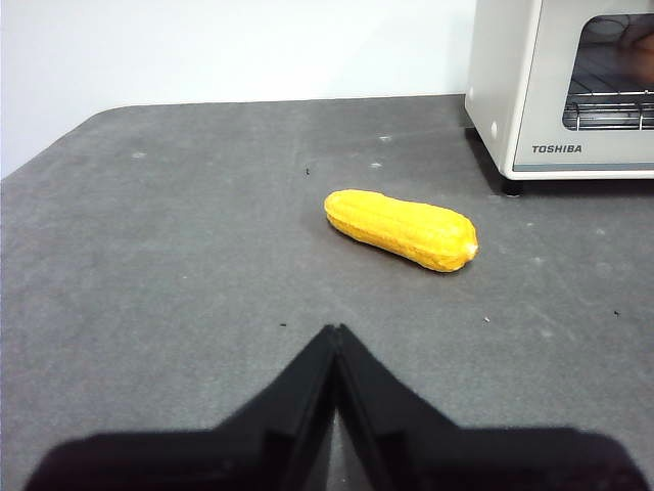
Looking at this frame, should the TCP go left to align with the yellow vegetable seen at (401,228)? no
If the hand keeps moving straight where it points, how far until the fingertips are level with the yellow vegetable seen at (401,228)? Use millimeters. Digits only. 221
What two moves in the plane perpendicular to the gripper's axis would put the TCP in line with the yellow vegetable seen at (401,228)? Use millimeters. 48 right; 37 down
